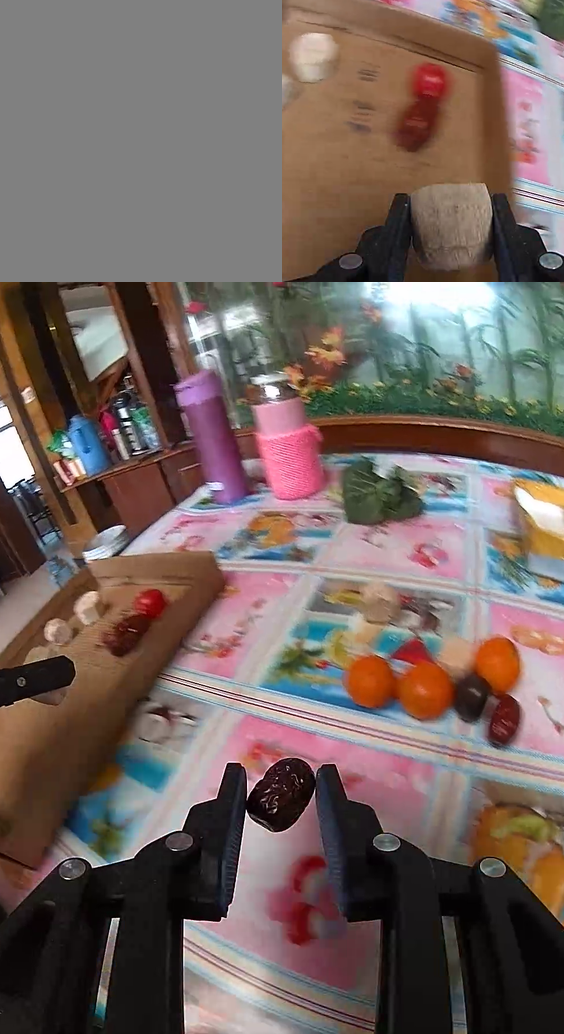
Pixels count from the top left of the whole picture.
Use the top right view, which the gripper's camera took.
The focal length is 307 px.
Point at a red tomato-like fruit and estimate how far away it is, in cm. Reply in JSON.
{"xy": [431, 81], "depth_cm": 22.2}
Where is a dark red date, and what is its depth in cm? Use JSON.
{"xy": [418, 125], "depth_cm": 19.3}
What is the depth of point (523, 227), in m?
0.096
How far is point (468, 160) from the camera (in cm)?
22.0
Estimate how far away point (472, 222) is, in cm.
10.3
